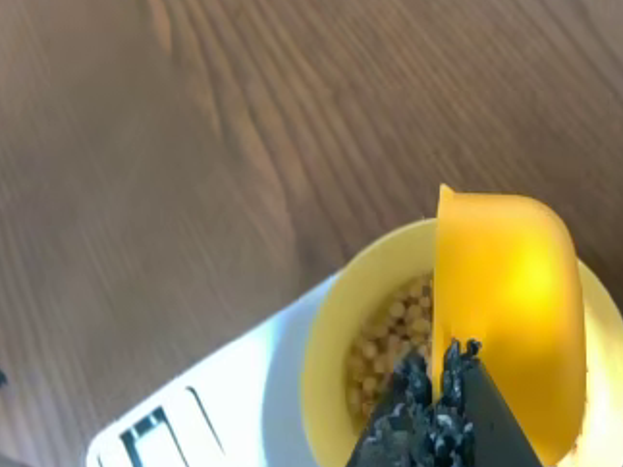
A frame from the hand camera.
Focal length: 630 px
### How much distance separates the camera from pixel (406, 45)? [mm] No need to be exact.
Approximately 374 millimetres

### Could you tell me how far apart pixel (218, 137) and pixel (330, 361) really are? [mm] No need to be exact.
Approximately 184 millimetres

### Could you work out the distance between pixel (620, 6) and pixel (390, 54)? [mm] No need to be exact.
Approximately 143 millimetres

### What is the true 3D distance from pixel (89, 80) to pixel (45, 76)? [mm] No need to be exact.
Approximately 32 millimetres

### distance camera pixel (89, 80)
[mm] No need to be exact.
Approximately 423 millimetres

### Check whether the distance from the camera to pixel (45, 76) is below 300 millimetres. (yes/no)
No

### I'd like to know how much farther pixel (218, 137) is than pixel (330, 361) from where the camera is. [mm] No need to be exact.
Approximately 137 millimetres

